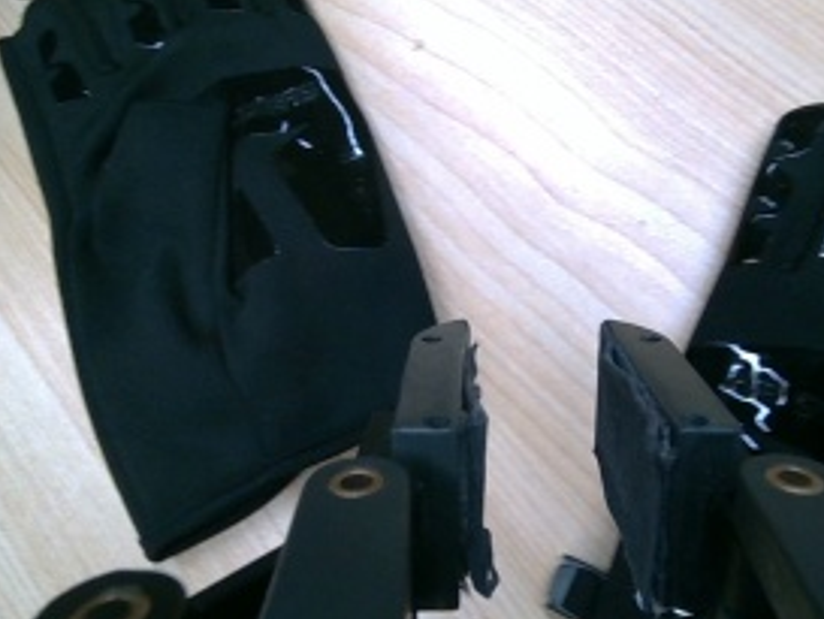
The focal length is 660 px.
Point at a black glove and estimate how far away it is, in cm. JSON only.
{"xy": [245, 303], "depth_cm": 17.9}
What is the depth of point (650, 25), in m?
0.205
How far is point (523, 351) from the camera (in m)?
0.180
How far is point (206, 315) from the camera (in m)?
0.178
